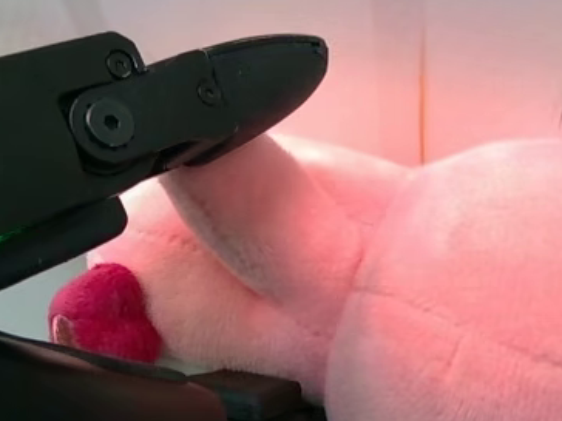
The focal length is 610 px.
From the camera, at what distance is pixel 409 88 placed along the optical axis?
15.5 centimetres

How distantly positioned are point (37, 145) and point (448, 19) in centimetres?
9.9

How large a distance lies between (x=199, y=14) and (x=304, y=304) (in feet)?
0.283

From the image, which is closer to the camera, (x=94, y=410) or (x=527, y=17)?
(x=94, y=410)

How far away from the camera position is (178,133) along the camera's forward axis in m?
0.088

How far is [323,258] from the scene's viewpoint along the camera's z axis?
0.109 metres

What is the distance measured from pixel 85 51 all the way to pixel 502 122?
0.349 feet

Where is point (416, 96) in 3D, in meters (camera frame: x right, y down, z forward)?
(0.033, -0.028, 0.156)

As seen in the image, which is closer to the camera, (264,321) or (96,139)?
(96,139)

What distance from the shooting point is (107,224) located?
8.9 cm

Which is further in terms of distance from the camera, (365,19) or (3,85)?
(365,19)

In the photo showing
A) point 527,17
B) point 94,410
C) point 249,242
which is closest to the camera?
point 94,410

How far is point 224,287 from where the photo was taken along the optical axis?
11.7cm

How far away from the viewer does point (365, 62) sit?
15.4cm

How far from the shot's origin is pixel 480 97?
151 millimetres

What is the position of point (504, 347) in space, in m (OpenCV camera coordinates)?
(0.034, 0.021, 0.093)

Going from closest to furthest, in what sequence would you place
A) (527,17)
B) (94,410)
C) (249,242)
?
(94,410), (249,242), (527,17)

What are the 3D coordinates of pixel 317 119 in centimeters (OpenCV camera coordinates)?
(1.0, -2.5, 16.9)

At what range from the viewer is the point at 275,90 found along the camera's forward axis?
0.099 metres

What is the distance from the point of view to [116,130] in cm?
8.2

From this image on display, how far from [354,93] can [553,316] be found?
0.085 m

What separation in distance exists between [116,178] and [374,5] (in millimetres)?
85

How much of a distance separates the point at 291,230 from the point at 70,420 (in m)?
0.053
